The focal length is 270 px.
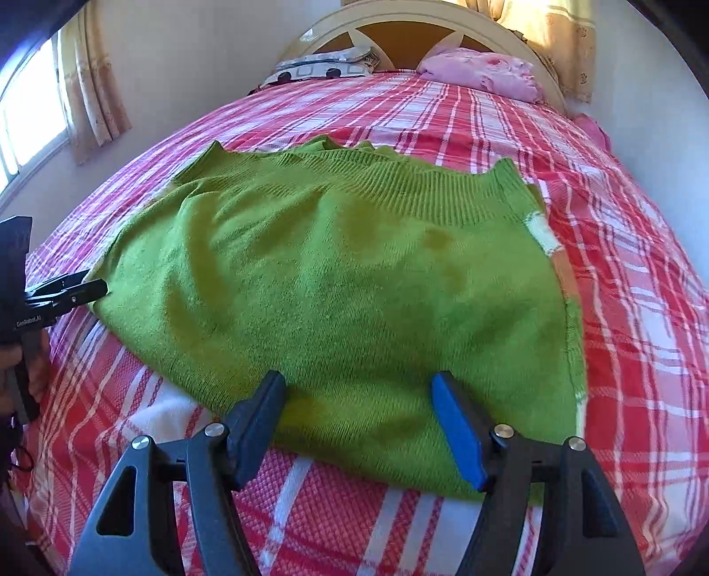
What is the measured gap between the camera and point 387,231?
16.2cm

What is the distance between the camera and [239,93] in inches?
57.36

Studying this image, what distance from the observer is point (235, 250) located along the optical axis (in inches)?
6.35

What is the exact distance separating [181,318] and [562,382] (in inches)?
7.91

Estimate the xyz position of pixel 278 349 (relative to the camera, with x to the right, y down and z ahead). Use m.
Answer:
(-0.036, 0.021, 0.122)

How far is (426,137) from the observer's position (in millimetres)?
312

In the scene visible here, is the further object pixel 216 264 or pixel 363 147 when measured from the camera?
pixel 363 147

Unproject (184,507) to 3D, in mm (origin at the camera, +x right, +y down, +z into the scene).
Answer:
(-78, 92, 78)

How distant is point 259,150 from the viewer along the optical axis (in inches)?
13.65

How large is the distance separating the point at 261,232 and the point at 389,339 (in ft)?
0.358

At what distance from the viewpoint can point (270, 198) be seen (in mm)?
205

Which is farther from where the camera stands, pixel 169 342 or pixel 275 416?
pixel 169 342

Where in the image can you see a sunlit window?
[31, 111]

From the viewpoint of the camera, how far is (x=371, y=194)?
0.639 feet

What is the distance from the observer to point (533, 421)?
92mm

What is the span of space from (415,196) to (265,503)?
212 mm

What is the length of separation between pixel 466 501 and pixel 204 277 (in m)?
0.181

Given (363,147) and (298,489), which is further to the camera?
(363,147)
